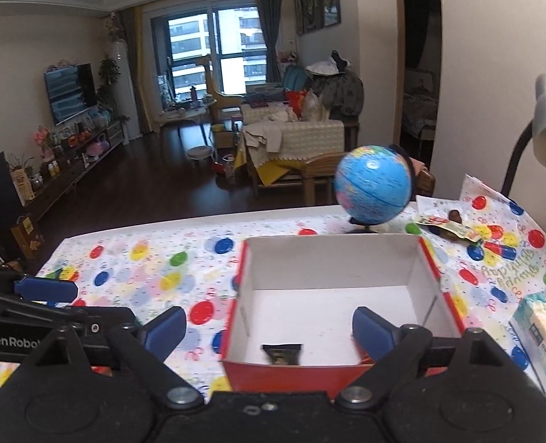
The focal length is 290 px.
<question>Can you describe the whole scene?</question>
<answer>A black robotic gripper with blue pads is in front of an open white box with red outer sides, on a table with a colourful polka-dot cover. A globe stands behind the box. Beyond the table is a living area with a dark floor, a television on the left, a cluttered table and a large window.</answer>
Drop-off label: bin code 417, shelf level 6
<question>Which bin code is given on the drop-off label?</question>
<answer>The bin code is 417.</answer>
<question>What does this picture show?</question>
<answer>It shows a robotic gripper over a polka-dot-covered table with an open box and a globe, with a living area in the background.</answer>
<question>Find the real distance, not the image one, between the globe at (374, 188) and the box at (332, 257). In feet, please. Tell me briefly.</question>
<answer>0.4 feet</answer>
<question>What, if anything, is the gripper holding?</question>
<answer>Nothing that can be seen</answer>
